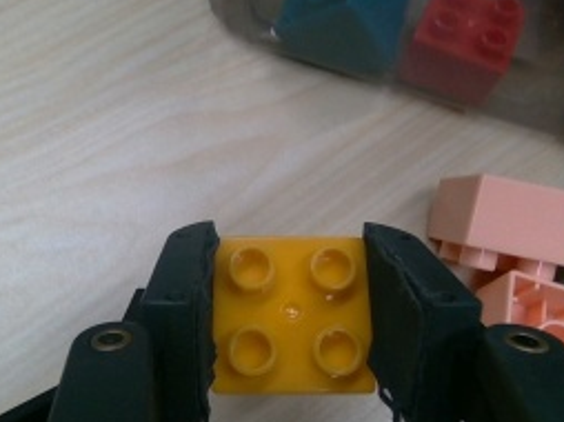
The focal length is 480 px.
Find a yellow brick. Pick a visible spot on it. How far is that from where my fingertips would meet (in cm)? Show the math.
Where the fingertips would meet: at (289, 272), depth ~ 11.4 cm
Yellow brick: at (289, 320), depth ~ 9.6 cm
Ahead = object depth - fingertip depth = 9.6 - 11.4 = -1.8 cm
Right of the fingertips ~ -0.1 cm
Down from the fingertips ~ 0.9 cm
Total distance = sqrt(ahead**2 + right**2 + down**2) = sqrt((-1.8)**2 + (-0.1)**2 + 0.9**2) = 2.0 cm
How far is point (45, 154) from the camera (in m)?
0.163
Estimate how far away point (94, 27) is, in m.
0.184
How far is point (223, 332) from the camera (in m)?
0.095
